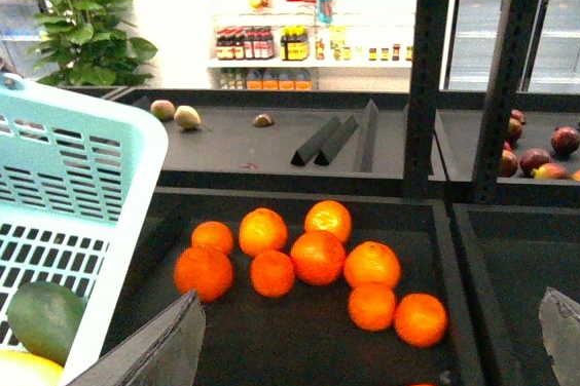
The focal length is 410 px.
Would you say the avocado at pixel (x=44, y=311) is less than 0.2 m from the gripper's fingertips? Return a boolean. false
